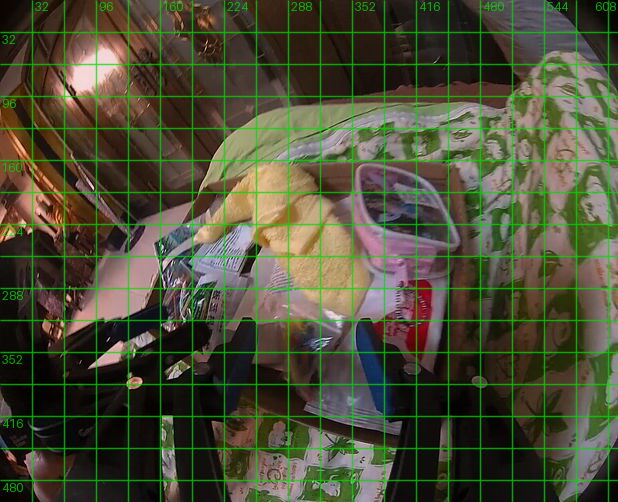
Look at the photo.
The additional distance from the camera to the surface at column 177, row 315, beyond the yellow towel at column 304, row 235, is 5.3 centimetres.
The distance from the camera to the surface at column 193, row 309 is 18.8 centimetres.
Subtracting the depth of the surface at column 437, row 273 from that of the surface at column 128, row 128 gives 92.8 centimetres.
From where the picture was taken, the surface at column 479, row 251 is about 15.2 centimetres away.
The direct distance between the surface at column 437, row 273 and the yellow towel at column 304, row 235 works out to 8.7 centimetres.
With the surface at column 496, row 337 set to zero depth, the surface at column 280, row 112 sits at 18.5 centimetres.
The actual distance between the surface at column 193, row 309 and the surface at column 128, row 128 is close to 165.3 centimetres.
